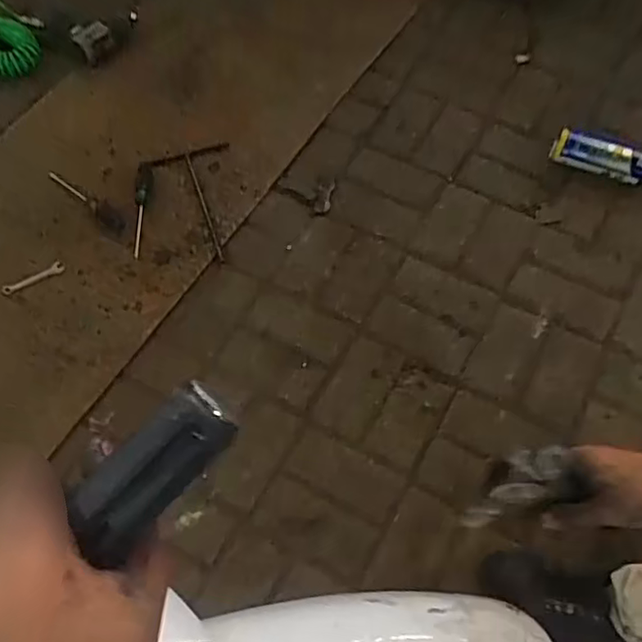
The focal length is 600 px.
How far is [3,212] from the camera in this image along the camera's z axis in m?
1.278

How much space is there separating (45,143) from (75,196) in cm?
15.0

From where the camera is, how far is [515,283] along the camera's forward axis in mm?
1248

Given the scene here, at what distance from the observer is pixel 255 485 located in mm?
1013

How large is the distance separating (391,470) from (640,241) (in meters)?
0.686

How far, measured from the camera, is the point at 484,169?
1.306 m

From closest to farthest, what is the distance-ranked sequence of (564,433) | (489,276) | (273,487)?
(273,487)
(564,433)
(489,276)

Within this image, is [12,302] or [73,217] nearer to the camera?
[12,302]

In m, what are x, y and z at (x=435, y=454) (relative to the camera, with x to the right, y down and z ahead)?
(0.203, 0.240, 1.070)

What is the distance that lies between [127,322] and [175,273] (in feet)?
0.486

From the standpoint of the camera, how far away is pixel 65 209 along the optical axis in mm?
1300

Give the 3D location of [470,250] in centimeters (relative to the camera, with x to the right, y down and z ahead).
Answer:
(29.5, -13.4, 125.0)

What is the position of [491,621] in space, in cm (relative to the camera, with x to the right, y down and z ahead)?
(13.6, 23.9, 46.5)

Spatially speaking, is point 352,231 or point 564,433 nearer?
point 564,433

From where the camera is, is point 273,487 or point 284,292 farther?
point 284,292

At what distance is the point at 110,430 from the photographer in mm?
1074

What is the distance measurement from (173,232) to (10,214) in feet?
1.131

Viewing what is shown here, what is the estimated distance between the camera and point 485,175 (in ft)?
4.294

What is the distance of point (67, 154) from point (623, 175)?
1.172 metres

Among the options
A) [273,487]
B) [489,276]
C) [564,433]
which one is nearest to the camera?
[273,487]

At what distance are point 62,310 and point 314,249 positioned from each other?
516 mm

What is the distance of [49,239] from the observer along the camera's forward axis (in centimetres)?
123.3

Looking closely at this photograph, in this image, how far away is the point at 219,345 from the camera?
1194 mm
